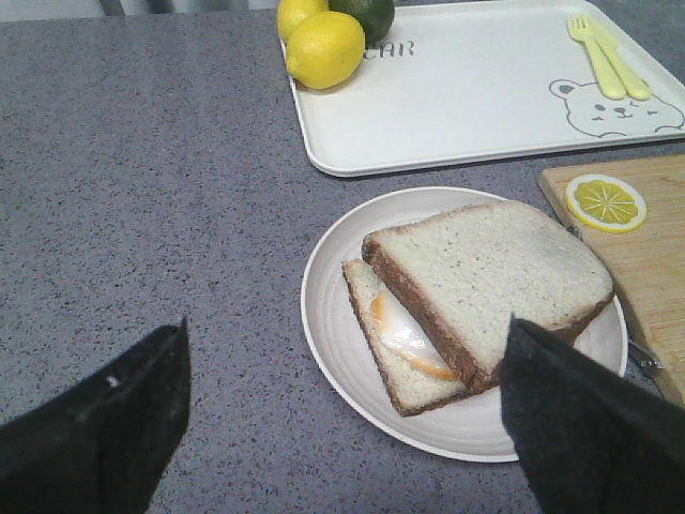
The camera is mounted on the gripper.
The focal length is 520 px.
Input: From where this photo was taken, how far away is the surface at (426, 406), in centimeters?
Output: 29.3 centimeters.
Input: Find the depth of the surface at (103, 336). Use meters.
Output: 0.334 meters.
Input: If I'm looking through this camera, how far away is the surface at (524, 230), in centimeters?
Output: 34.8 centimeters.
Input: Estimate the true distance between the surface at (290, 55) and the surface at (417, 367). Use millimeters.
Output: 320 millimeters.
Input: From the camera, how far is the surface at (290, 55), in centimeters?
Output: 49.0 centimeters.
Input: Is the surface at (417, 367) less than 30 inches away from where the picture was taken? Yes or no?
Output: Yes.
